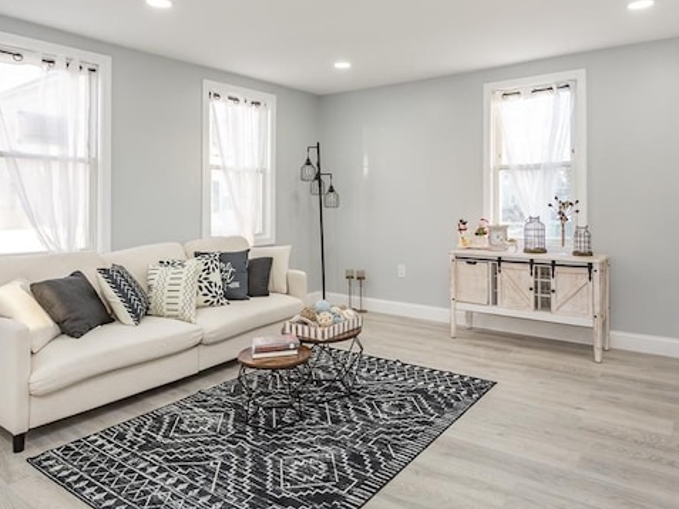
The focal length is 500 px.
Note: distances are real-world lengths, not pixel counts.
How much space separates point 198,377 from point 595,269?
313 centimetres

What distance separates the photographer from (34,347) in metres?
2.81

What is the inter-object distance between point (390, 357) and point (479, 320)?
53.7 inches

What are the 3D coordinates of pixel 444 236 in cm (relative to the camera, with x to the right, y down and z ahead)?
(111, -19, 519)

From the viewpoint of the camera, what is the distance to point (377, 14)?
3436mm

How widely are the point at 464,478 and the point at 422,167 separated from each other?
11.8 ft

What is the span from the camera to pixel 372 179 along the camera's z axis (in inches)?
225

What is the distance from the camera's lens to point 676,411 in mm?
2912

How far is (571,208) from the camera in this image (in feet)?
14.4

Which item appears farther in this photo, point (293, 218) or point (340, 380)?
point (293, 218)

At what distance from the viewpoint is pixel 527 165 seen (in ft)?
15.0

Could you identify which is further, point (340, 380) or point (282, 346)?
point (340, 380)

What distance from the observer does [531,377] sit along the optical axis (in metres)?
3.57

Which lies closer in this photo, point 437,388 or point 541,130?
point 437,388

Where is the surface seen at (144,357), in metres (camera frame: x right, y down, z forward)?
(-1.18, 0.63, 3.14)

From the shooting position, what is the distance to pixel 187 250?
170 inches

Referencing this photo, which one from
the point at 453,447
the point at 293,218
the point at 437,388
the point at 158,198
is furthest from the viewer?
the point at 293,218

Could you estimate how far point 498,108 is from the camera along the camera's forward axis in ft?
15.6

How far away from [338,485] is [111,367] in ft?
5.03

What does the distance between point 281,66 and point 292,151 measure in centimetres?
117

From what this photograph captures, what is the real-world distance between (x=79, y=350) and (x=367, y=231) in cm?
351

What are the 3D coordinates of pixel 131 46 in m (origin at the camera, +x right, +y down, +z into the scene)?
(-1.68, -1.70, 4.18)

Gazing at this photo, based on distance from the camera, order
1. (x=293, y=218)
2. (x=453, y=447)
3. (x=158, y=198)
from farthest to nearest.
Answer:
(x=293, y=218)
(x=158, y=198)
(x=453, y=447)
